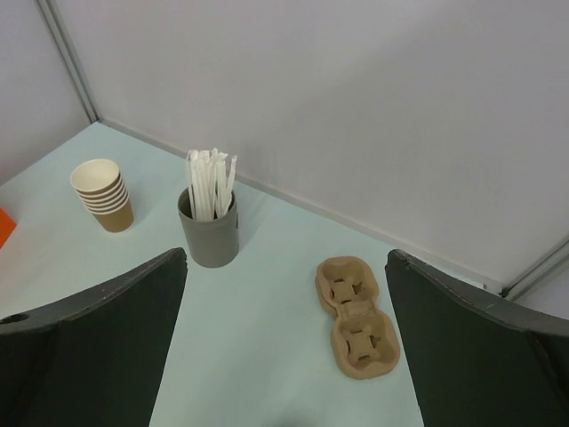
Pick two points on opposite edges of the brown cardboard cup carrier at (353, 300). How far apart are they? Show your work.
True size ≈ 22.3 cm
Endpoints: (342, 256), (373, 378)
Size in pixels = √((373 − 342)² + (378 − 256)²) = 126 px
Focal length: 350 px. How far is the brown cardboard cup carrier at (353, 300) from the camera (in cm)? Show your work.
Depth = focal length × true size ÷ size in pixels = 350 × 22.3 ÷ 126 = 61.9 cm
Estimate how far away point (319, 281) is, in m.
0.646
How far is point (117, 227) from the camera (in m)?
0.739
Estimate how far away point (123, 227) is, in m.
0.748
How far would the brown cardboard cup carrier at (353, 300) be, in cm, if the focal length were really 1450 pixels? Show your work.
Depth = focal length × true size ÷ size in pixels = 1450 × 22.3 ÷ 126 = 256.6 cm
